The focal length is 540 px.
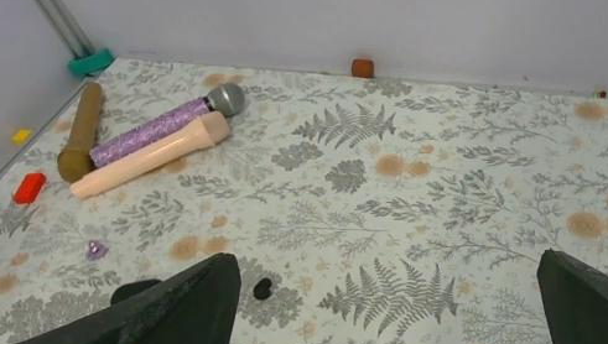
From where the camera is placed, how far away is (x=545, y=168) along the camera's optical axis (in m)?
0.652

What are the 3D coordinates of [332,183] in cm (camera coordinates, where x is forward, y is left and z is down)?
(72.9, -4.1, 1.6)

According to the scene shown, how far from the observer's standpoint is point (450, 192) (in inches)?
26.26

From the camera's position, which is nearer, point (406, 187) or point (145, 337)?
point (145, 337)

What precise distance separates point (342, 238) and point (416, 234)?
92 millimetres

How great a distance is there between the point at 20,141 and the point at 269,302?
631 mm

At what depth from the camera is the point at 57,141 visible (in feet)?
3.100

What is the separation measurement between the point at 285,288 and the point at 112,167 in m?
0.340

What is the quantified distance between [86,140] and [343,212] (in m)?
0.432

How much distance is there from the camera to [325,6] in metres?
0.826

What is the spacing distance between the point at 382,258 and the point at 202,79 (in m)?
0.505

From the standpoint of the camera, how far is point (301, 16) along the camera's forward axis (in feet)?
2.816

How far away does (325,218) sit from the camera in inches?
27.15

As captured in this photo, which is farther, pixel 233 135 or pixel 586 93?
pixel 233 135

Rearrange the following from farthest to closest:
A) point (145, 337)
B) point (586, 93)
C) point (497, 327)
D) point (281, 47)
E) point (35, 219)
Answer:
point (281, 47) → point (35, 219) → point (586, 93) → point (497, 327) → point (145, 337)

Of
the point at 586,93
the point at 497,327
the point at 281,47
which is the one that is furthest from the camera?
the point at 281,47

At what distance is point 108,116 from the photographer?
3.151ft

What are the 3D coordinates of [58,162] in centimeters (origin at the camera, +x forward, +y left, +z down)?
(83.5, 34.6, -1.2)

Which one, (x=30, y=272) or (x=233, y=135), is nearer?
(x=30, y=272)

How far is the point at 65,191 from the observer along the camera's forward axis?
2.801ft

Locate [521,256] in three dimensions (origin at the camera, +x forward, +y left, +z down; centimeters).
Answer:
(57.7, -24.8, 9.6)

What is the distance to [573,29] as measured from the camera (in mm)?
685

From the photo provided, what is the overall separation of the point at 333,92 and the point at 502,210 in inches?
13.79
